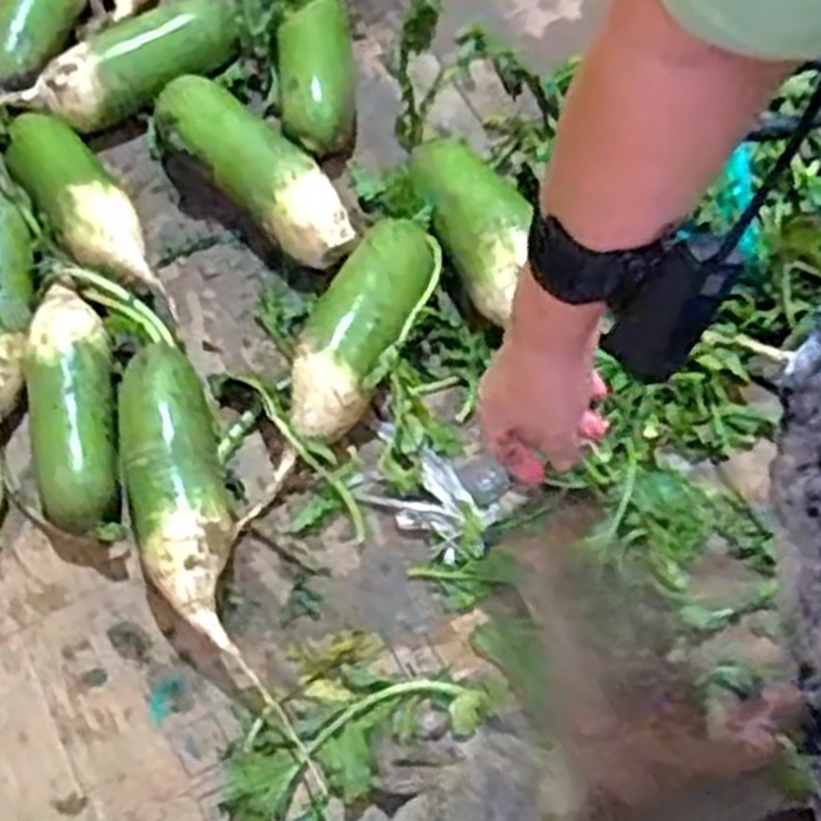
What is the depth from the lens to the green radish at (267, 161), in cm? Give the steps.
Edge pixels: (166, 86), (348, 256)
True size across the line of sight ≈ 20.0 cm
Apparent size = √((348 - 166)² + (256 - 86)²) = 249 px
Focal length ≈ 1000 px
Depth = focal length · true size / apparent size = 1000 · 20.0 / 249 = 80.3 cm
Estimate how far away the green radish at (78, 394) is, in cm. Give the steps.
Edge pixels: (62, 282), (75, 537)
True size across the line of sight ≈ 18.6 cm
Apparent size = √((75 - 62)² + (537 - 282)²) = 255 px
Depth = focal length · true size / apparent size = 1000 · 18.6 / 255 = 72.9 cm
